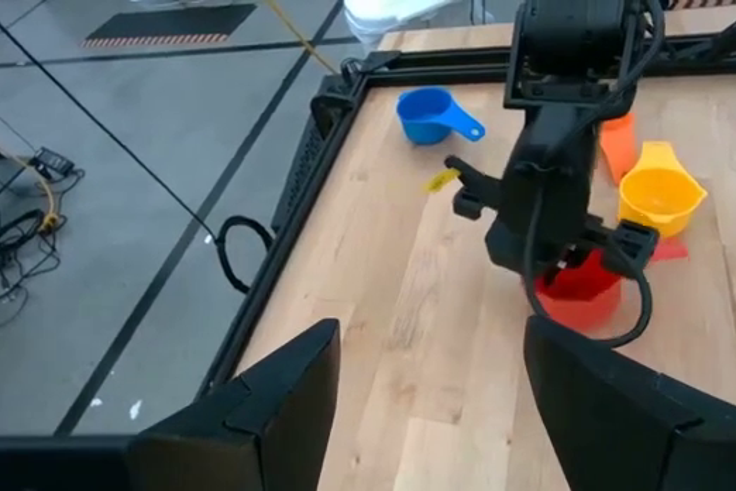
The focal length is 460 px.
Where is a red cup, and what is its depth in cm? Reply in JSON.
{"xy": [581, 296], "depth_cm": 42.3}
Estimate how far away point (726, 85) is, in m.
0.610
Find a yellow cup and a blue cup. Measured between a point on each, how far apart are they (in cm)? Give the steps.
Yellow cup: at (663, 195), depth ≈ 48.8 cm
Blue cup: at (430, 113), depth ≈ 66.5 cm
Difference in the image plane ≈ 27.8 cm
Depth difference = 66.5 - 48.8 = 17.7 cm
Total distance = √(difference in the image plane² + depth difference²) = √(27.8² + 17.7²) = 33.0 cm
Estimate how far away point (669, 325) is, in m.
0.433
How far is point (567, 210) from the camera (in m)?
0.300
